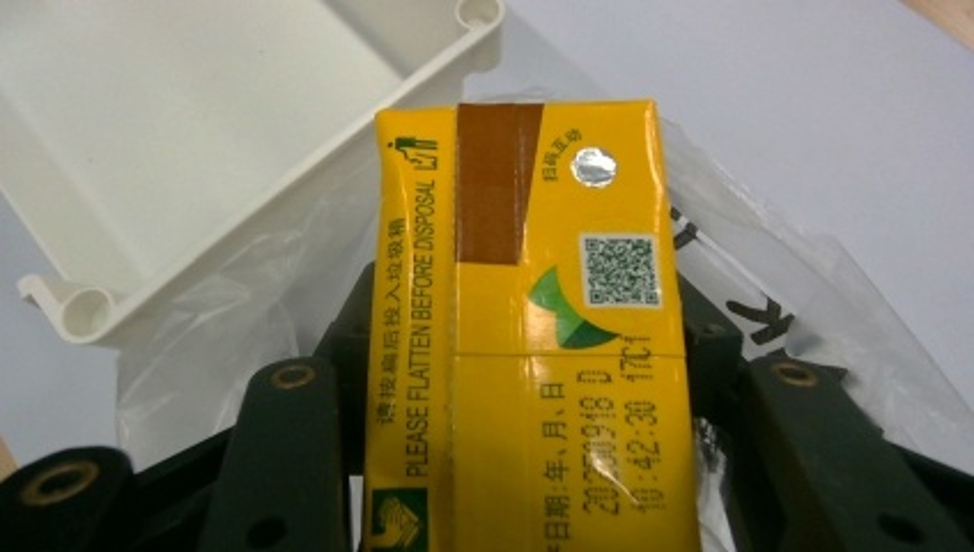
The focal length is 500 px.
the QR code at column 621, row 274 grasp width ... 1.1 cm
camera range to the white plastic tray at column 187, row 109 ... 27.2 cm
